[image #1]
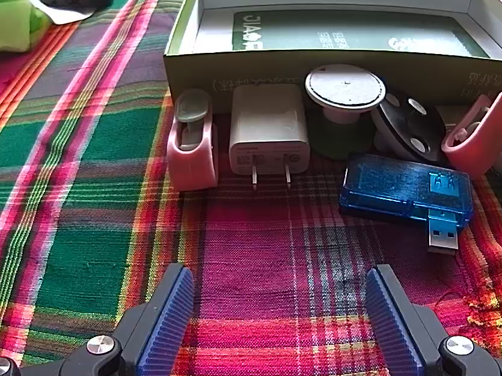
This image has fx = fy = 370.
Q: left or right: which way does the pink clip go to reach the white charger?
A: right
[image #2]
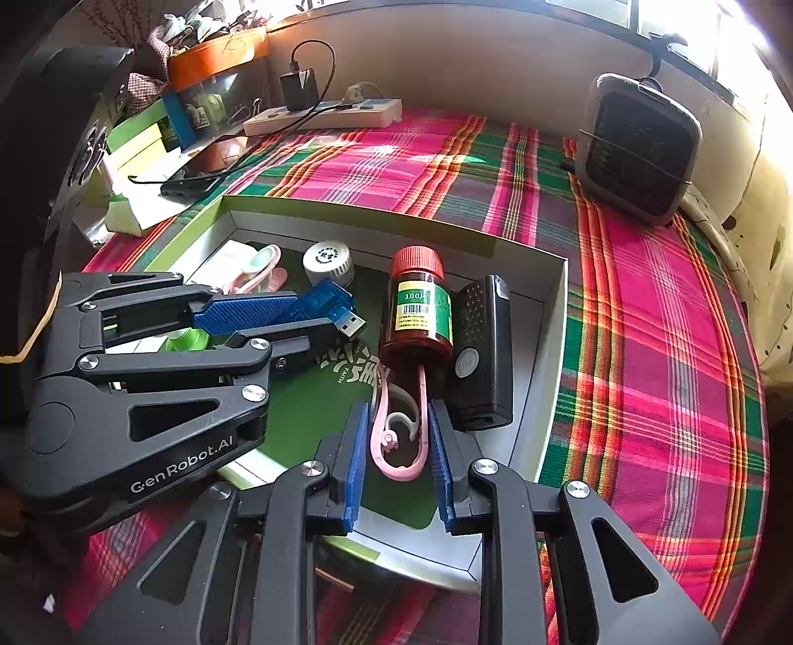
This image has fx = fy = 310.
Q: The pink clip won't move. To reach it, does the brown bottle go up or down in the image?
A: down
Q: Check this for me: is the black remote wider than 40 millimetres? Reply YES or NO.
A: NO
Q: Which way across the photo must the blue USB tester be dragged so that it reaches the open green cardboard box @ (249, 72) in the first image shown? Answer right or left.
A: left
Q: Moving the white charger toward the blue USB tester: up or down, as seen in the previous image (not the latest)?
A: down
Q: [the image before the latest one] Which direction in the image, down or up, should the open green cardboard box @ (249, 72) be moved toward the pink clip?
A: down
